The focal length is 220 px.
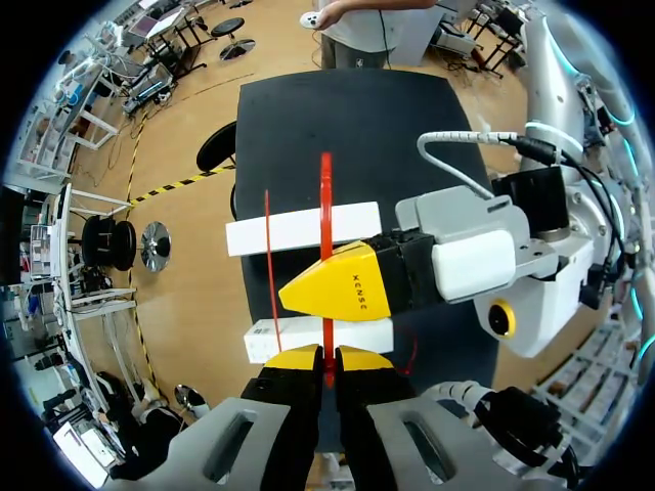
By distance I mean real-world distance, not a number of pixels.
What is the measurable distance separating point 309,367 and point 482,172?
2.175 feet

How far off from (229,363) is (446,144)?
1646 mm

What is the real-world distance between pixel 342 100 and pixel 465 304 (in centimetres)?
63.5

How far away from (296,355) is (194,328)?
1.543m

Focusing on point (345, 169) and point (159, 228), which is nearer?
point (345, 169)

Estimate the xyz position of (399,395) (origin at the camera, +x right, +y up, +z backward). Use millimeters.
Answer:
(26, -55, -68)

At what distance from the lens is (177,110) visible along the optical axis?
4.056ft

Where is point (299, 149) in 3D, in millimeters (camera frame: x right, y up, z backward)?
(-80, 249, -478)

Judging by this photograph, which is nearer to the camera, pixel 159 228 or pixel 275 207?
pixel 275 207

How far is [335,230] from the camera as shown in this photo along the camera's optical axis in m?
0.369

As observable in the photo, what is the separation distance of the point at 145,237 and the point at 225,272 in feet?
2.604

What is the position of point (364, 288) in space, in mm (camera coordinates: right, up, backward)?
(12, -13, -77)

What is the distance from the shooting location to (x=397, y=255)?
0.073m

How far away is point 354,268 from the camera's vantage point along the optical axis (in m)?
0.077

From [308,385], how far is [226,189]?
4.660 ft

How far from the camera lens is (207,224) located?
4.058 ft

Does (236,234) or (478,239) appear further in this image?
(236,234)

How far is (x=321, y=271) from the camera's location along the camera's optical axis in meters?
0.083

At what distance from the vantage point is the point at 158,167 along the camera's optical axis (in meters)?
1.232

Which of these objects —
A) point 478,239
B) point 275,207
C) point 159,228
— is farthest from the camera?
point 159,228

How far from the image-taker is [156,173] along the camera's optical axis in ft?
4.039

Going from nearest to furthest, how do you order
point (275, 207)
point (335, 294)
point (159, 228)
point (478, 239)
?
point (478, 239) → point (335, 294) → point (275, 207) → point (159, 228)

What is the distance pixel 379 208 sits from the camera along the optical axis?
0.482m
